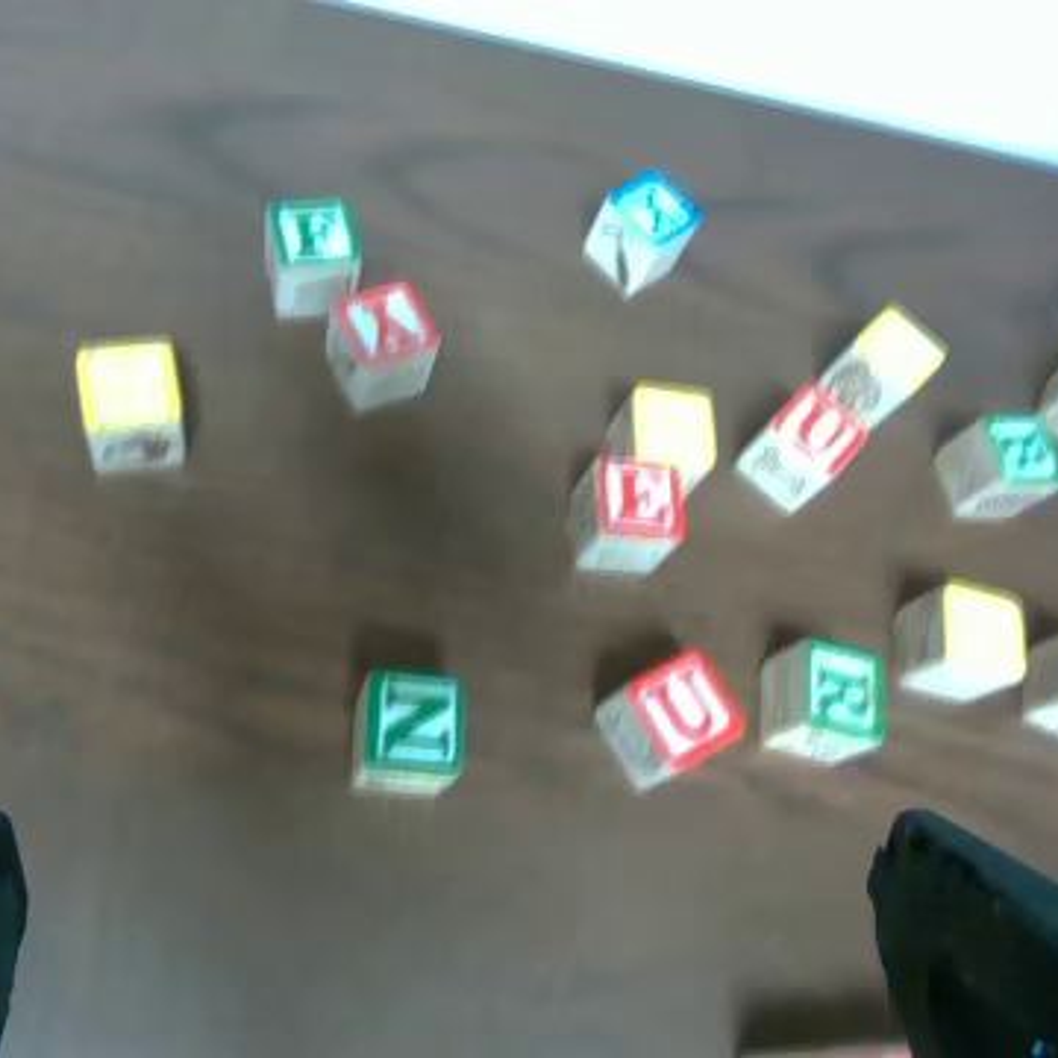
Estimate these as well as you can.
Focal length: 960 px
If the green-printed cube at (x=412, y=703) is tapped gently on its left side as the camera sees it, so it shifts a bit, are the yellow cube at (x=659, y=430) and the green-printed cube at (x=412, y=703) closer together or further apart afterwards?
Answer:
Closer together
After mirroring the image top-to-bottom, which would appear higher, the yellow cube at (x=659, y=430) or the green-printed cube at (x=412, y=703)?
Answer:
The green-printed cube
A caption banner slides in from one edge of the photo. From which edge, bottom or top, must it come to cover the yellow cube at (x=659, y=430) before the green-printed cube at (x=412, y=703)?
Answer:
Top
